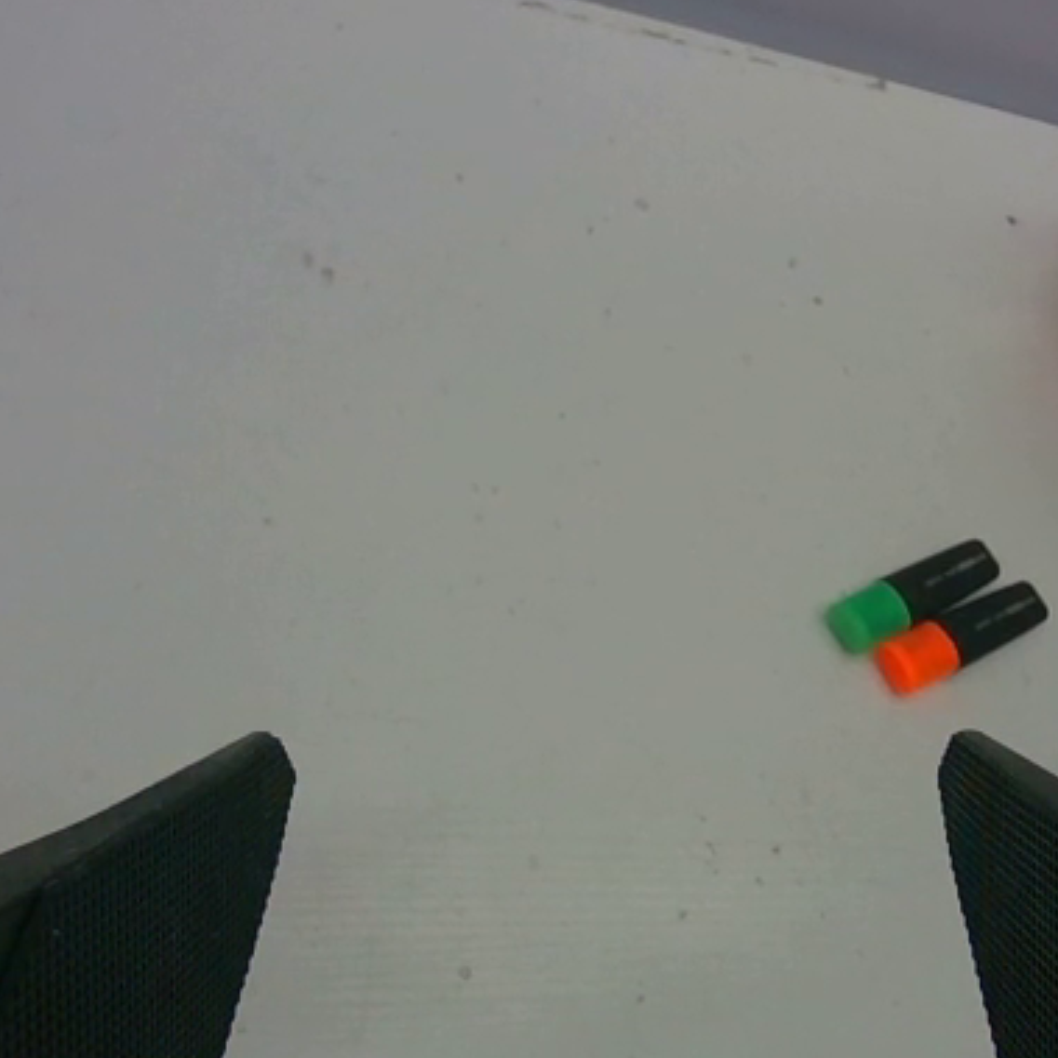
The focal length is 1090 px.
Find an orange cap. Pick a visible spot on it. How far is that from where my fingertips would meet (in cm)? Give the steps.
Where the fingertips would meet: at (602, 808), depth ≈ 14.8 cm
Orange cap: at (914, 660), depth ≈ 49.0 cm
Forward = object depth − fingertip depth = 49.0 − 14.8 = 34.2 cm
Right of the fingertips ≈ 12.1 cm
Down from the fingertips ≈ -1.0 cm
Straight-line distance = √(forward² + right² + down²) = √(34.2² + 12.1² + (-1.0)²) = 36.3 cm
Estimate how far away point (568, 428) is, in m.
0.498
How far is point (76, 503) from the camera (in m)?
0.403
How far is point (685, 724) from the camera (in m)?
0.452
